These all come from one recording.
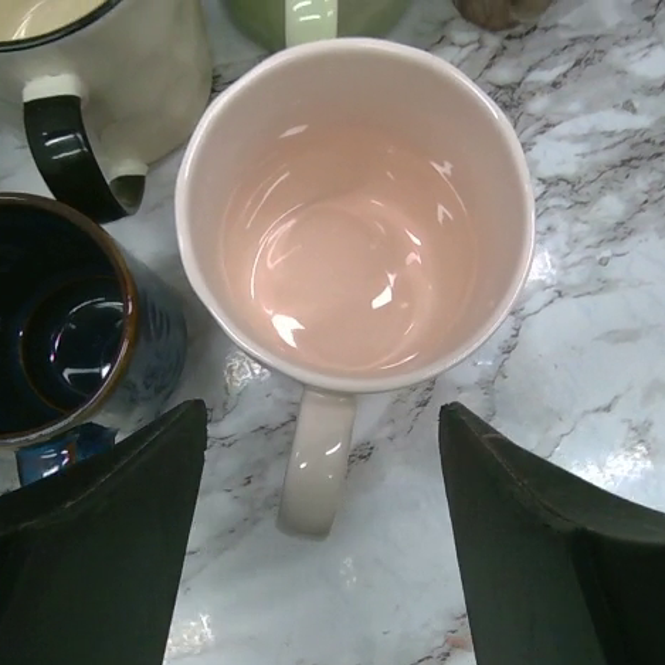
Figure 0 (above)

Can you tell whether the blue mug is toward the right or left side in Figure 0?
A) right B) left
B
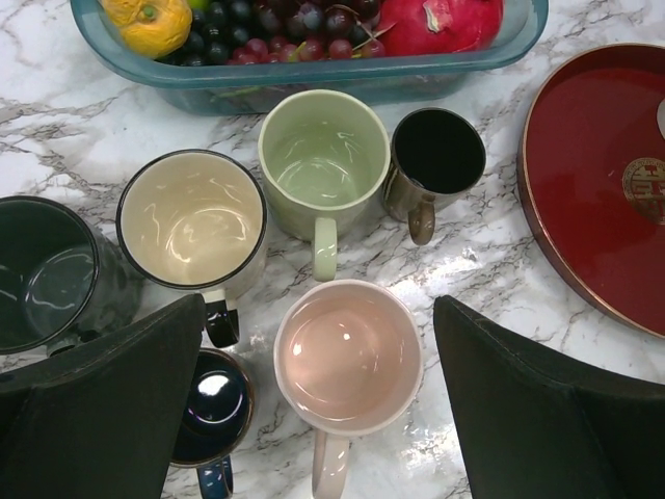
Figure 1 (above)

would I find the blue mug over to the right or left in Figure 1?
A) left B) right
A
